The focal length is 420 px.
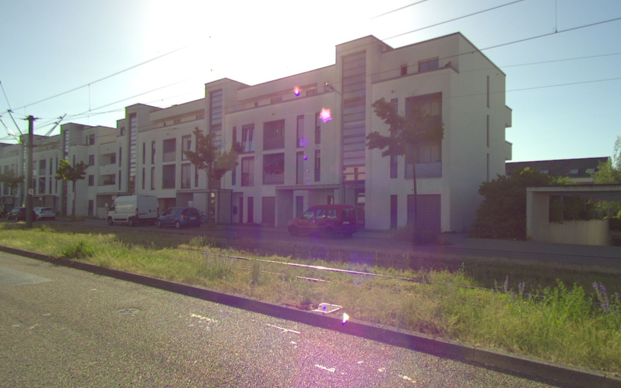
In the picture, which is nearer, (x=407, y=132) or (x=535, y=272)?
(x=535, y=272)

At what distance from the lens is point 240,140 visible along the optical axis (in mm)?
37692

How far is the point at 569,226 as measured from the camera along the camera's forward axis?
82.7 feet

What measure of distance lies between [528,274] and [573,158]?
224 ft

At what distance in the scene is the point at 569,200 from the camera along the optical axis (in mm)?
26260

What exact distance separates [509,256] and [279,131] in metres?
25.5

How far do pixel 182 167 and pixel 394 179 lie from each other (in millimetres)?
24262

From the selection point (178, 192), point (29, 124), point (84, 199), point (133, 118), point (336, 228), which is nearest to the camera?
point (336, 228)

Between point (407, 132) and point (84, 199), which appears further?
point (84, 199)

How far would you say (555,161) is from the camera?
224 feet

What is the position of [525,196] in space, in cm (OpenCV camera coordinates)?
(1146, 11, 2266)

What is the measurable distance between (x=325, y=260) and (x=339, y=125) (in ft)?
65.3

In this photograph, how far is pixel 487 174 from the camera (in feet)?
102

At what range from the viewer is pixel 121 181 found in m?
51.1

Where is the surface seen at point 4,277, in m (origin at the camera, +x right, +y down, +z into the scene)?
(-6.14, 1.63, 8.44)

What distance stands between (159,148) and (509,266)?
4160cm

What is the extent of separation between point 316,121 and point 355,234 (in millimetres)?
11228

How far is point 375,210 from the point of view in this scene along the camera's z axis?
94.1ft

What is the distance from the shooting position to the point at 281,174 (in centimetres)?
3444

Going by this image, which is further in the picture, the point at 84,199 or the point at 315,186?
the point at 84,199

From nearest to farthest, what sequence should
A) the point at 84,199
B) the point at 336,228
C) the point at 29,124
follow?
the point at 336,228, the point at 29,124, the point at 84,199

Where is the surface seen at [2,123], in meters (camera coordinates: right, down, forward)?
(-19.53, -4.34, 26.77)

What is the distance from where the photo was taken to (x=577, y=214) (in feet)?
89.0
